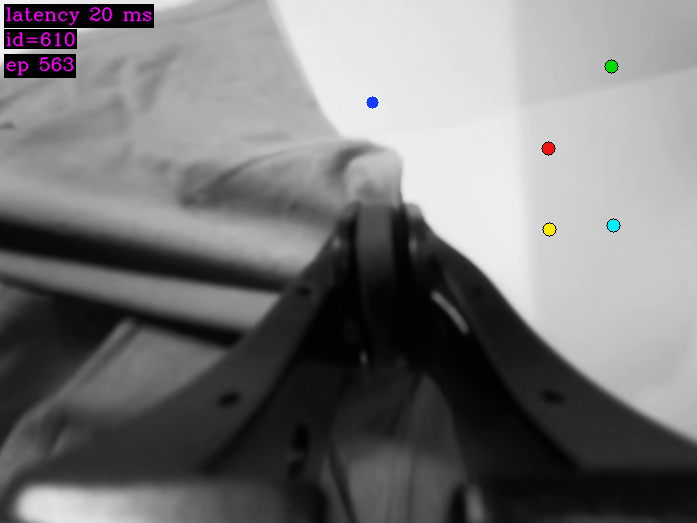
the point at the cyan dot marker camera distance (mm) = 188
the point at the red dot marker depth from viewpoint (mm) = 207
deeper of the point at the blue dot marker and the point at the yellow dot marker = point at the blue dot marker
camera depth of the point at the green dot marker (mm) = 226
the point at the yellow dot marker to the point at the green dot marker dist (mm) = 125
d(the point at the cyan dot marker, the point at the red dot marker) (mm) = 54
